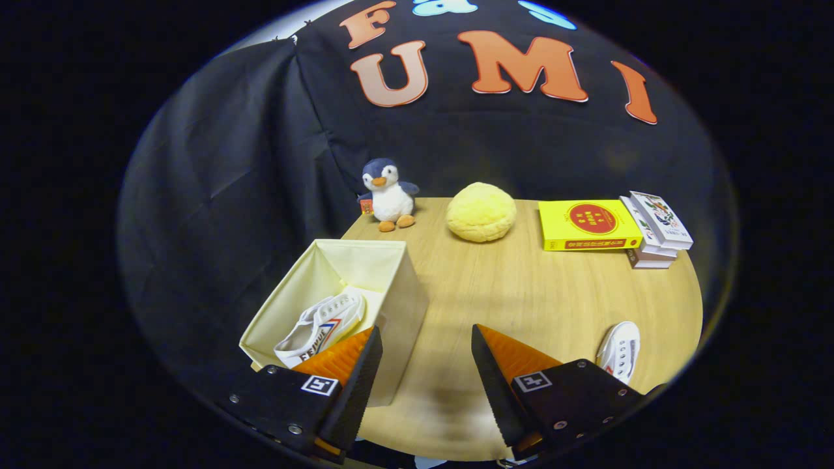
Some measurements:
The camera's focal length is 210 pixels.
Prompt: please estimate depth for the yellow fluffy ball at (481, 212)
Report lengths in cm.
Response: 43.8cm

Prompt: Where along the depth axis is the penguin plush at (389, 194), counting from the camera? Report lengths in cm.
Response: 55.9cm

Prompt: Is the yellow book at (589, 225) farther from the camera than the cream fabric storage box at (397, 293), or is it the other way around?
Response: the yellow book

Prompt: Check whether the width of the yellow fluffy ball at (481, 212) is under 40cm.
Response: yes

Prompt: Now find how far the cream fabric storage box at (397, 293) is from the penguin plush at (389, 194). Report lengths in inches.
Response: 14.8in

